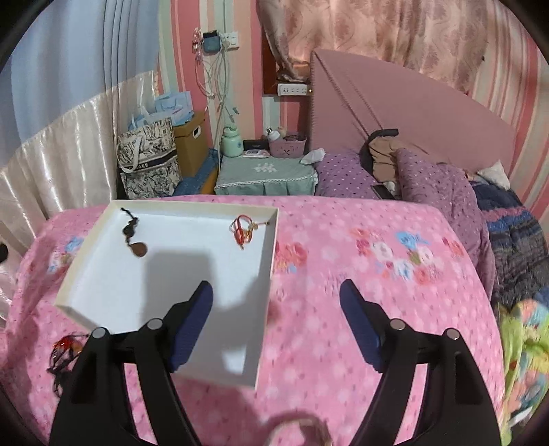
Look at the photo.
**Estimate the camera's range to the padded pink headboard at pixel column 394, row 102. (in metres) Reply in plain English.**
Looking through the camera, the padded pink headboard at pixel column 394, row 102 is about 0.823 m away.

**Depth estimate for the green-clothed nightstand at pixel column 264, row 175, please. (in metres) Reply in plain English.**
The distance from the camera to the green-clothed nightstand at pixel column 264, row 175 is 0.949 m.

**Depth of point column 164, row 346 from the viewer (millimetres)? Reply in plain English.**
The camera is separated from point column 164, row 346 by 62 mm.

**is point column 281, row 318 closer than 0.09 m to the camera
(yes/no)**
No.

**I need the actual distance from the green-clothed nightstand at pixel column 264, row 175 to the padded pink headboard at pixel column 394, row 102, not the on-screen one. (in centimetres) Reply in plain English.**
Straight-line distance, the green-clothed nightstand at pixel column 264, row 175 to the padded pink headboard at pixel column 394, row 102: 78.3 cm.

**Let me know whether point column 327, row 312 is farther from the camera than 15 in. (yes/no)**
No.

